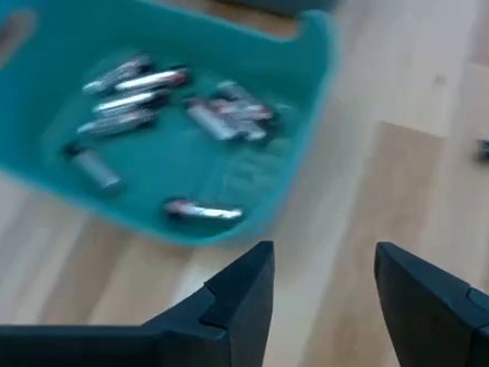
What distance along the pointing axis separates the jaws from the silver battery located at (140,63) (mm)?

Something like 198 mm.

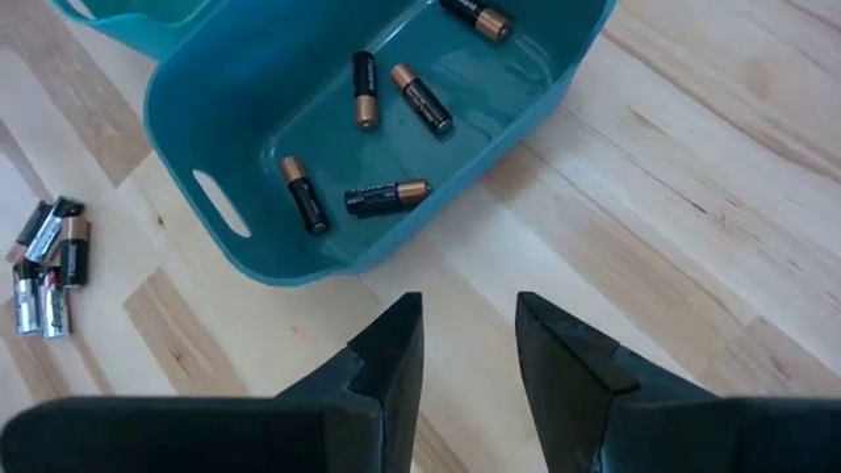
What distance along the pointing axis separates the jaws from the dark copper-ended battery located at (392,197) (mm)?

Something like 140 mm.

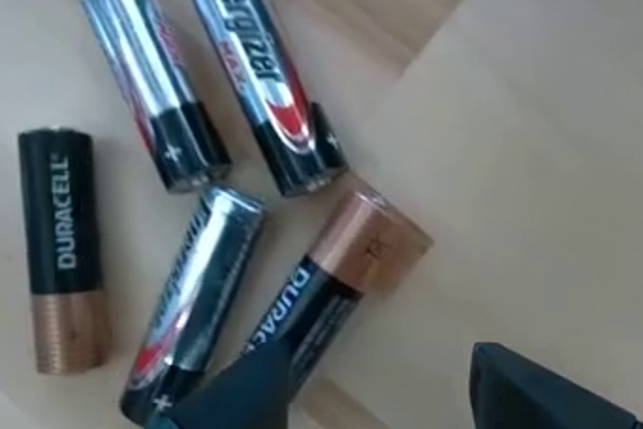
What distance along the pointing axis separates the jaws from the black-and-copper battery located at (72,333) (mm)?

Something like 15 mm.

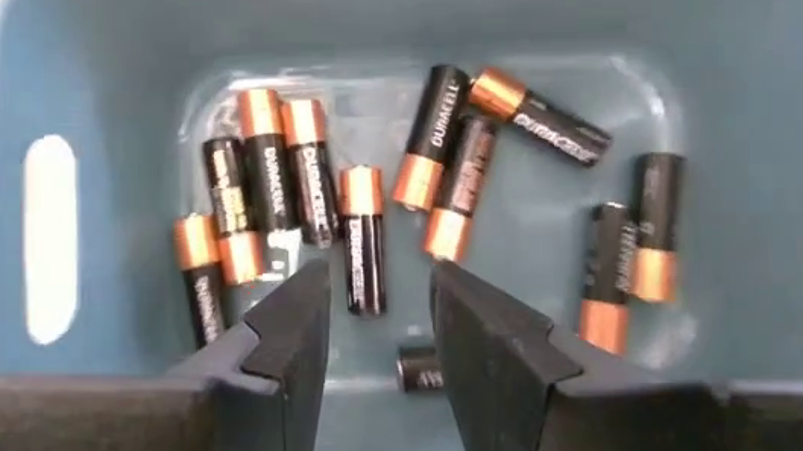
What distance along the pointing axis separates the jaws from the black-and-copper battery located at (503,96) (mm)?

Something like 70 mm.

